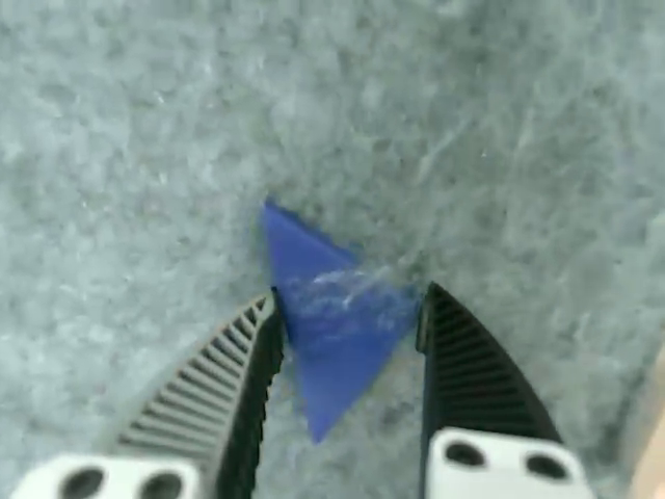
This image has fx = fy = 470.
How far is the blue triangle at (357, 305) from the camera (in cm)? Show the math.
Real size ≈ 3.1 cm
Endpoints: (286, 323), (405, 293)
Apparent size = √((405 - 286)² + (323 - 293)²) = 123 px
Depth = focal length · real size / apparent size = 470 · 3.1 / 123 = 11.8 cm
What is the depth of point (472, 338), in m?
0.10
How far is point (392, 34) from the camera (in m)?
0.10
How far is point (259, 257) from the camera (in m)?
0.12
